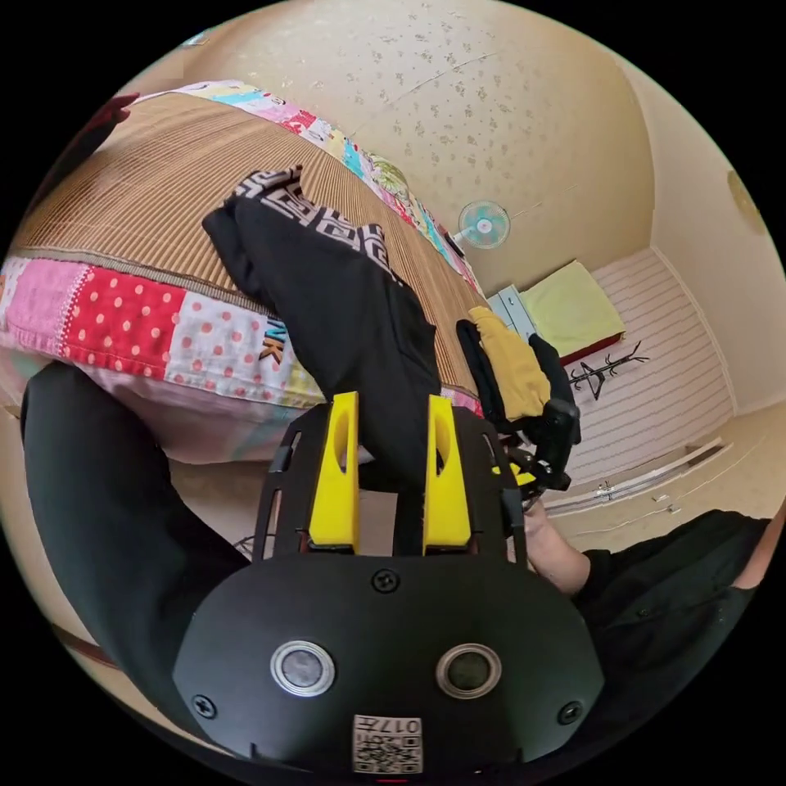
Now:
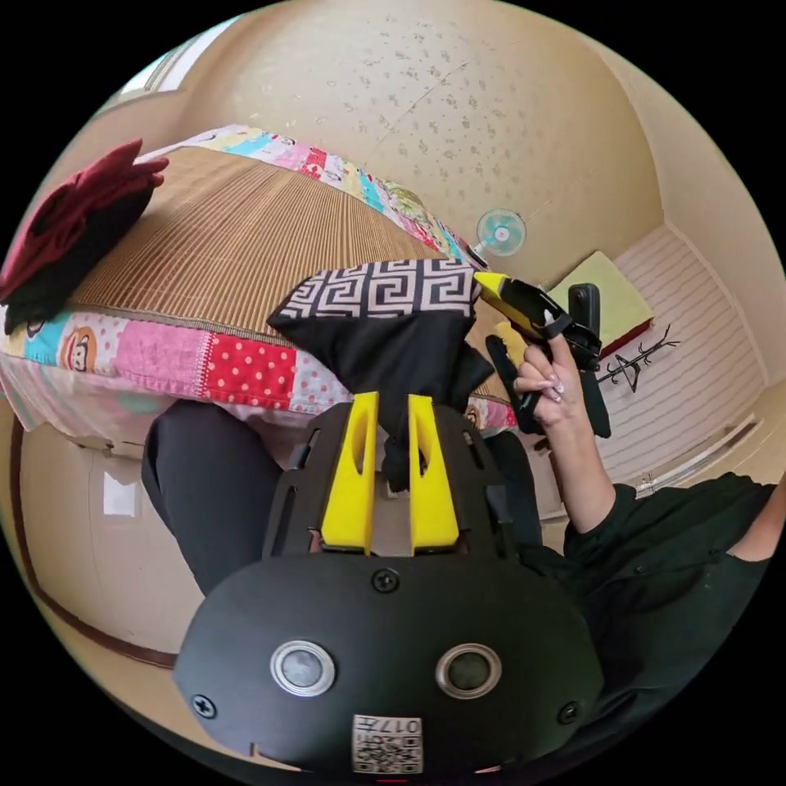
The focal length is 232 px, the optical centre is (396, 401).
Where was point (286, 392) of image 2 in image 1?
[161, 353]
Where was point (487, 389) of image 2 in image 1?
[455, 378]
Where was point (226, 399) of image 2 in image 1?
[86, 359]
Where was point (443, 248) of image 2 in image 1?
[420, 227]
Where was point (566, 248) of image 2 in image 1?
[546, 252]
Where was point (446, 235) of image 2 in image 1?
[426, 217]
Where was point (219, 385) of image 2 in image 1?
[80, 338]
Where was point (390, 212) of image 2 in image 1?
[370, 181]
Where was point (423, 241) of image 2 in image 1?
[401, 215]
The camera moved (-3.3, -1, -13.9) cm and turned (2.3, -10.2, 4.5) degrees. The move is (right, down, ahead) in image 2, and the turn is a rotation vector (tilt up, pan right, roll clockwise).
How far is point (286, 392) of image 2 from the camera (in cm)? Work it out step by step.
Match in image 1: (161, 353)
Lens distortion: too large to triangulate
Depth ≈ 32.8 cm
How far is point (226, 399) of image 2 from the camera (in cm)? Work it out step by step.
Match in image 1: (86, 359)
Lens distortion: too large to triangulate
Depth ≈ 27.5 cm
